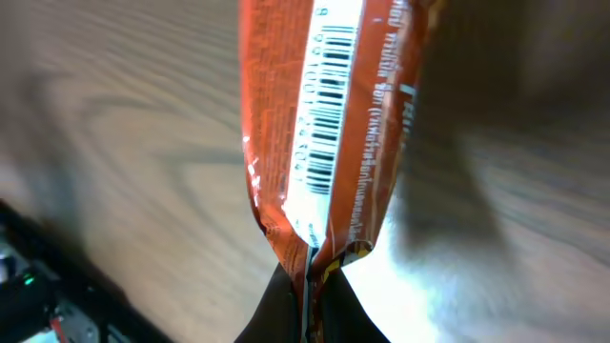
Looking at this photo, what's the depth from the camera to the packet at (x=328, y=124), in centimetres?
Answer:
7.1 cm
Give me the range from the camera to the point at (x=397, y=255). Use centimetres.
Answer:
15.0 cm
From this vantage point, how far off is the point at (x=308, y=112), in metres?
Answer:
0.072 m
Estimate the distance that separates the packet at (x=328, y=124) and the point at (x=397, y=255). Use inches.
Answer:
4.0 in
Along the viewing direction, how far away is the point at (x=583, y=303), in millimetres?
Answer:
117 mm
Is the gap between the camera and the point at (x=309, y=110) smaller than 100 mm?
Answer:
Yes
